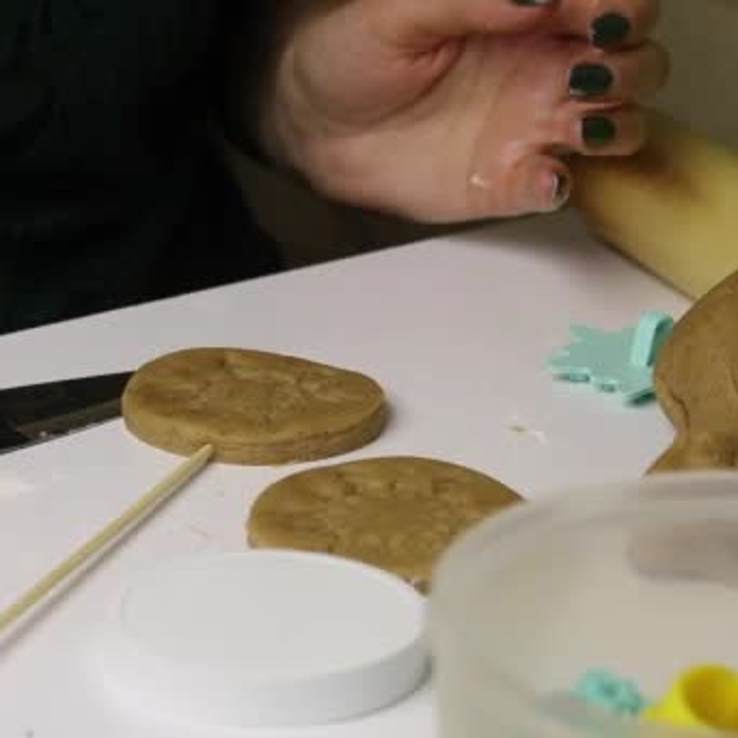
[request] Need the round cookie dough disc at (378, 512)'s length. [cm] Tell me briefly.
[reply] Maybe 9.4 cm.
[request] How much is the distance from the teal cookie cutter at (616, 357) to the wooden skewer stick at (50, 583)? [cm] Tell me briefly.
[reply] Roughly 27.7 cm.
[request] What's the camera depth reading for the round cookie dough disc at (378, 512)? [cm] Answer in a sentence.
[reply] The camera is 107.3 cm from the round cookie dough disc at (378, 512).
[request] Distance of the white plastic lid from the lens? [cm] Answer in a sentence.
[reply] Its depth is about 98.1 cm.
[request] When you look at this picture and think about how far things are from the camera, which would you say is nearer, the teal cookie cutter at (616, 357) or the wooden skewer stick? Answer in a sentence.
[reply] The wooden skewer stick is nearer.
